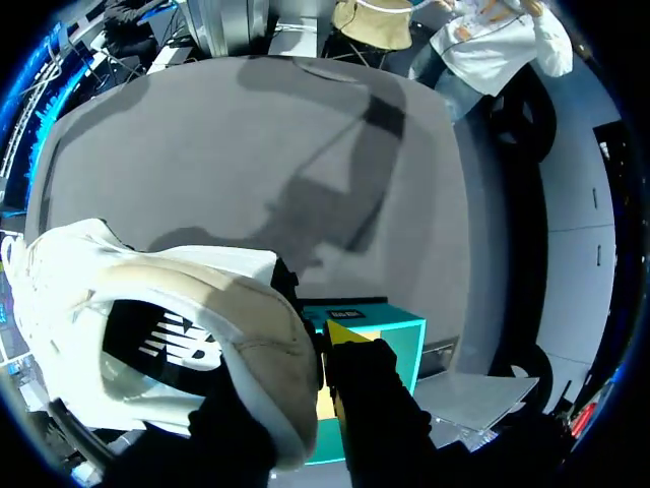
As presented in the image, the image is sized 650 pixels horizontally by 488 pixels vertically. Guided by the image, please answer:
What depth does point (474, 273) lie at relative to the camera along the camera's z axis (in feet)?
1.591

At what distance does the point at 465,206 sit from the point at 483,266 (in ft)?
0.651

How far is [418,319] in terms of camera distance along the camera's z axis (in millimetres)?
280

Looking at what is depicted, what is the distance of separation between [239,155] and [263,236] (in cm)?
17.3

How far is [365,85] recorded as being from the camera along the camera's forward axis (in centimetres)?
44.5

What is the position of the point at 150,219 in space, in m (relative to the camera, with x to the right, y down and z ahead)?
(-0.347, -0.051, 0.342)

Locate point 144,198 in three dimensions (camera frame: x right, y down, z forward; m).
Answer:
(-0.372, -0.096, 0.340)

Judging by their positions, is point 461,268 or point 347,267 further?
point 461,268

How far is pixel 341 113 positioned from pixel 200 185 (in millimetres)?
344

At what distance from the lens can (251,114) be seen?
390 mm

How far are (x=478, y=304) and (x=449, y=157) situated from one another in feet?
1.425

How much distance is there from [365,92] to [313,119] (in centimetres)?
17.9

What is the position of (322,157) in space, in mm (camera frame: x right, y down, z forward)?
(7, -176, 412)

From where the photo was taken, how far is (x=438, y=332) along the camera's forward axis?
1.457 ft

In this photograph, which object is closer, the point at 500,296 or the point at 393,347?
the point at 393,347

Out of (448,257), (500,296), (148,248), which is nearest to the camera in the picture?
(148,248)

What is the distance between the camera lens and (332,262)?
1.327 ft

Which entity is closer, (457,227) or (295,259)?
(295,259)

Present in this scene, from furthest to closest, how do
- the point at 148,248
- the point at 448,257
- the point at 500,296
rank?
the point at 500,296, the point at 448,257, the point at 148,248

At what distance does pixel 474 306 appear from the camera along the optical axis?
48.4cm

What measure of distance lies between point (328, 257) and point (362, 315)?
0.129 metres

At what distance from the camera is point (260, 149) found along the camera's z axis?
1.281 feet

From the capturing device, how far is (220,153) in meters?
0.376
